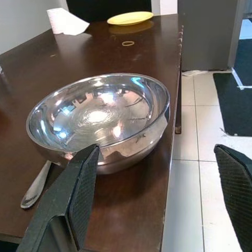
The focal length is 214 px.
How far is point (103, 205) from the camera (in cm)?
21.6
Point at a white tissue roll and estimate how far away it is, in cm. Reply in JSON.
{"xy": [66, 21], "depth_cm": 91.0}
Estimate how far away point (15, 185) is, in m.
0.26
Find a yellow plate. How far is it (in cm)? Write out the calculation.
Location: (129, 18)
Edges: (107, 22), (153, 15)
Size in pixels = sqrt((153 - 107)^2 + (22 - 15)^2) = 47 px
Actual size: about 20.3 cm
Distance from the camera = focal length * actual size / size in pixels = 214 * 20.3 / 47 = 92.4 cm
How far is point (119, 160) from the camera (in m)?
0.20
